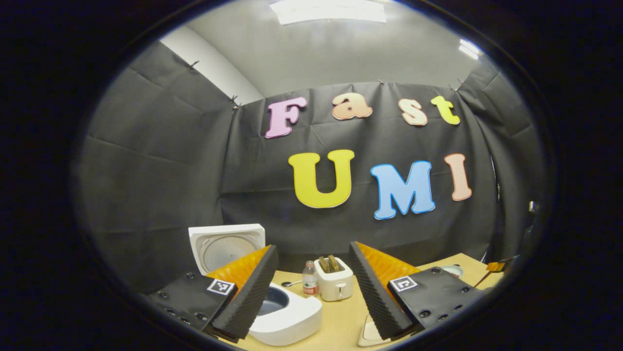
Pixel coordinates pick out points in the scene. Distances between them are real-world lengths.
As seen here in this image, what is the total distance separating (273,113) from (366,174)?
0.816 m

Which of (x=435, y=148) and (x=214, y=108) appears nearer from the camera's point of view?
(x=435, y=148)

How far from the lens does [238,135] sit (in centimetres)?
107.1

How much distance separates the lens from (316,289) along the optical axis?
46.4 centimetres

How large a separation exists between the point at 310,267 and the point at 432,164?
853mm

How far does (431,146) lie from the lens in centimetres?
70.1

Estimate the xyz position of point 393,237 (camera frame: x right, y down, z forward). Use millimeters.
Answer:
(417, 350, 660)

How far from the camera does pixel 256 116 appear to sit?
107.4cm

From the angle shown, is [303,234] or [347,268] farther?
[303,234]

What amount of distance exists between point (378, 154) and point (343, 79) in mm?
2458

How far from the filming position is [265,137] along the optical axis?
987 mm

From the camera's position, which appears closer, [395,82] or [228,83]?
[395,82]

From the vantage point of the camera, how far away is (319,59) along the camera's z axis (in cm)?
189.4

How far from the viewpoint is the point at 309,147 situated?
34.37 inches

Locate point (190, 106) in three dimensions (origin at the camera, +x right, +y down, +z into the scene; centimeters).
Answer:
(-80.8, -53.3, 68.7)

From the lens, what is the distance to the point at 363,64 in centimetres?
170.5

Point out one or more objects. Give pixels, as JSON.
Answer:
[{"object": "tabletop", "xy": [341, 326]}]

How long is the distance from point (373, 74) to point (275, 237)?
280.3cm
